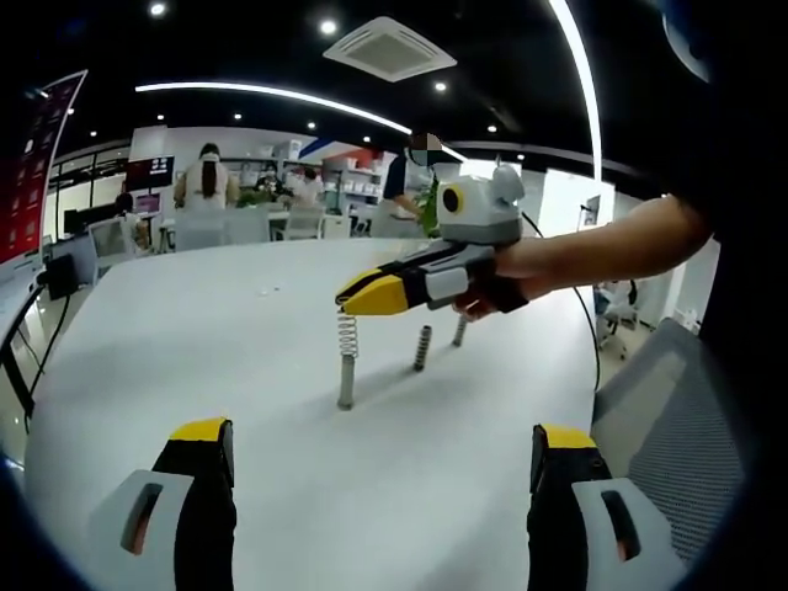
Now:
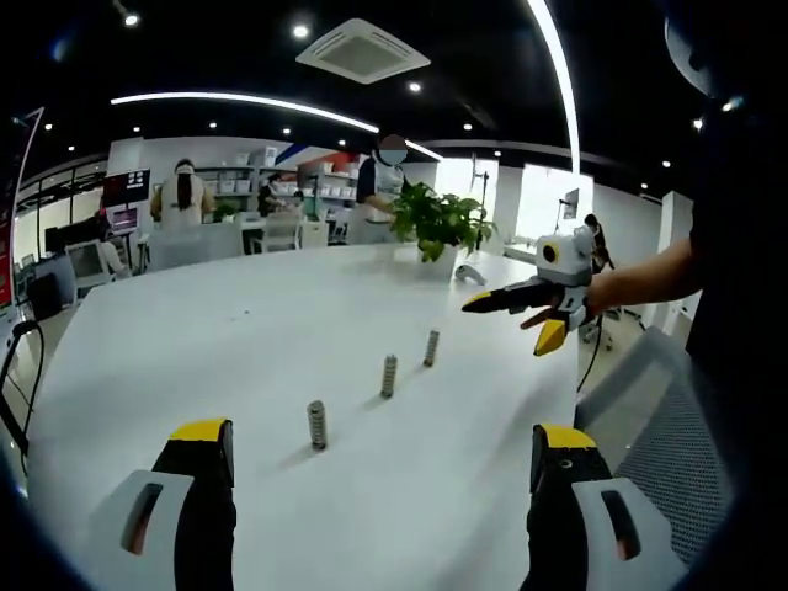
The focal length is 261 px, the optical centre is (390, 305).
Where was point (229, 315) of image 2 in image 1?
[259, 291]
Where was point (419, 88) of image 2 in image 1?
[444, 87]
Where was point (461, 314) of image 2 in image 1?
hidden
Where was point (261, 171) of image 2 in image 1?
[285, 164]
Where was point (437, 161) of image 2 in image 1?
[461, 162]
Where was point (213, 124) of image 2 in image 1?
[238, 116]
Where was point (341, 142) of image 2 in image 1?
[366, 138]
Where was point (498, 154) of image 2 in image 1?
[521, 158]
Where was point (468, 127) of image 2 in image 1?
[493, 129]
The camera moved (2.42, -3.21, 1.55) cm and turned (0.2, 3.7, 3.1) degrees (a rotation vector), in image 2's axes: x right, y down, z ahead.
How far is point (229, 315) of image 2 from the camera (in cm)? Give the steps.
Match in image 1: (259, 291)
Lens distortion: too large to triangulate
Depth ≈ 45.7 cm
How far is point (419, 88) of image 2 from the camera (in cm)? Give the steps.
Match in image 1: (444, 87)
Lens distortion: too large to triangulate
Depth ≈ 284.9 cm
